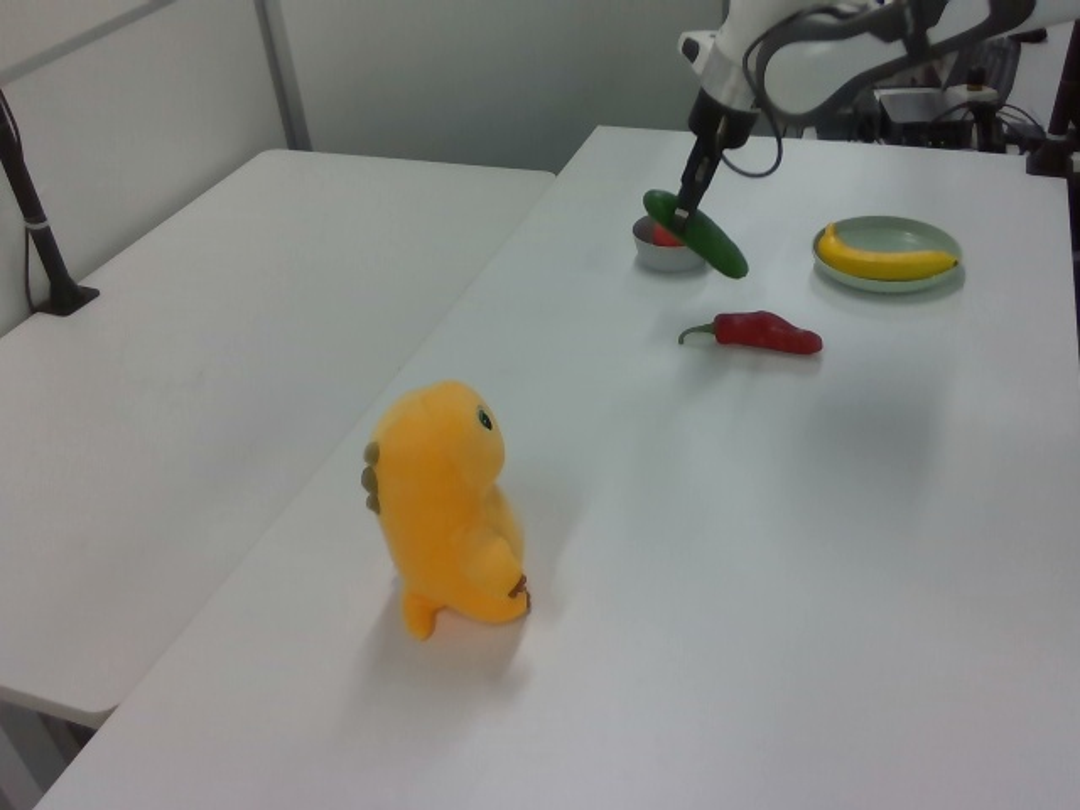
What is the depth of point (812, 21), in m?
1.000
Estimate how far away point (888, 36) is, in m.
0.940
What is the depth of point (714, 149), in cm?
118.7
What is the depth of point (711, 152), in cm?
119.0
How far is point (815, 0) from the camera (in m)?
1.052
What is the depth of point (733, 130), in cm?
116.9
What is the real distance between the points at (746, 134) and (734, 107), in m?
0.042
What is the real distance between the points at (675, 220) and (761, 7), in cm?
28.3
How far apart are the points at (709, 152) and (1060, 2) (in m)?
0.397
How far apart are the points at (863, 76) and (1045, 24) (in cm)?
15.8
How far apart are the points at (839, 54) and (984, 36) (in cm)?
12.5
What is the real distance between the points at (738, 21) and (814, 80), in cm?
15.1
